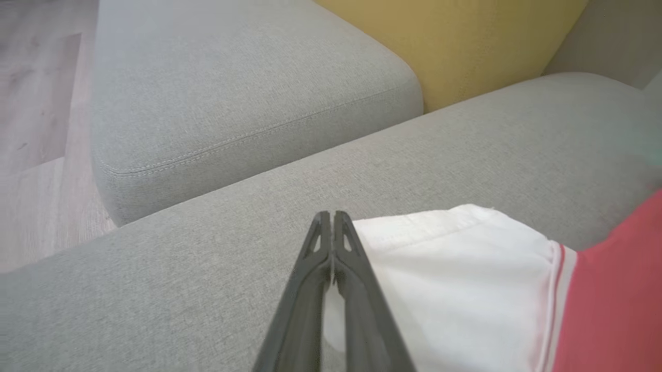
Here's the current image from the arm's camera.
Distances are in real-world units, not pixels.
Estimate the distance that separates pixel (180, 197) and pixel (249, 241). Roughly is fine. 19 centimeters
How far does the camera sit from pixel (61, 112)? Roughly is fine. 93 centimeters
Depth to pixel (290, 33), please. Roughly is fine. 47 centimeters
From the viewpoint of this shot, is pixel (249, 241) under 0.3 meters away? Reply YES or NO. YES
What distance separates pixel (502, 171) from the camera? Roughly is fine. 25 centimeters
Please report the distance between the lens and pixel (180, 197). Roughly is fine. 33 centimeters
